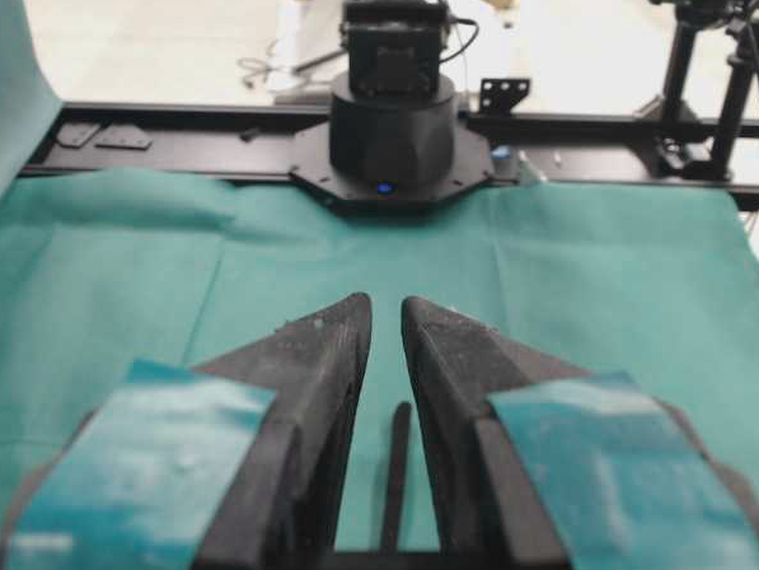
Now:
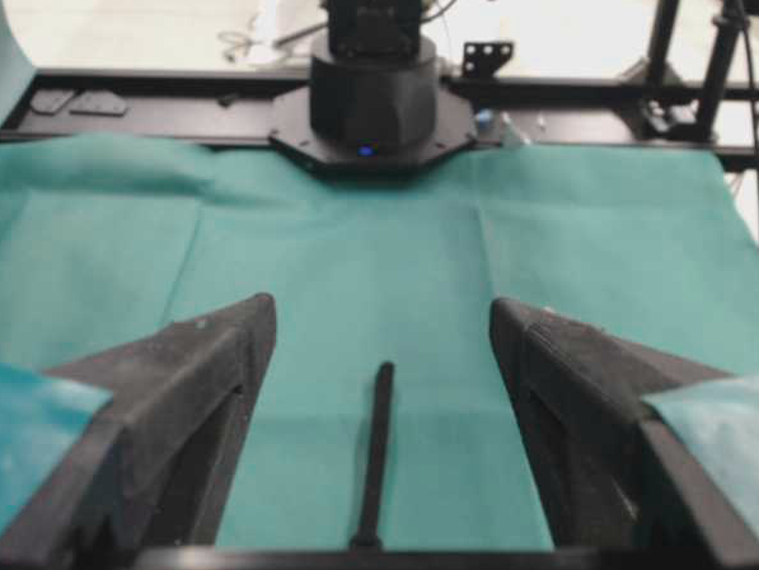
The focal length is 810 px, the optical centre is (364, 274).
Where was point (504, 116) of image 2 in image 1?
[520, 153]
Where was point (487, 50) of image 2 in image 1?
[504, 86]
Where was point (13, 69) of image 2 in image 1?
[40, 102]
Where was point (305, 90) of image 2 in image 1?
[325, 127]
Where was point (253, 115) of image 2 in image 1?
[274, 150]
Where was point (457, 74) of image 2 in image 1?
[474, 109]
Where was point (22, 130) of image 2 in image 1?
[48, 164]
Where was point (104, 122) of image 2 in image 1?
[129, 156]
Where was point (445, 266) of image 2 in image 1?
[462, 305]
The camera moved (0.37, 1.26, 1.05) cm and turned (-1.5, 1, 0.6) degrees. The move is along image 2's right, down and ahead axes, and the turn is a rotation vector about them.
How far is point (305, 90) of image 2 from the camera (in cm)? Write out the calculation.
Match in image 1: (325, 127)
Lens distortion: small
Corrected for the turn = (325, 127) rotated by (1.5, -1, -0.6) degrees = (309, 105)
Disparity in y = 105 - 90 = 15 px
Pixels from centre = 105 - 274 = -169 px
Depth = (focal length · move down - pixels from centre · move ahead) / disparity = (810 · 1.26 - (-169) · 1.05) / 15 = (1020.6 - (-177.45)) / 15 = 1198.05 / 15 = 79.9 cm
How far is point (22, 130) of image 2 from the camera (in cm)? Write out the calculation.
Match in image 1: (48, 164)
Lens distortion: small
Corrected for the turn = (48, 164) rotated by (1.5, -1, -0.6) degrees = (29, 145)
Disparity in y = 145 - 130 = 15 px
Pixels from centre = 145 - 274 = -129 px
Depth = (focal length · move down - pixels from centre · move ahead) / disparity = (810 · 1.26 - (-129) · 1.05) / 15 = (1020.6 - (-135.45)) / 15 = 1156.05 / 15 = 77.1 cm
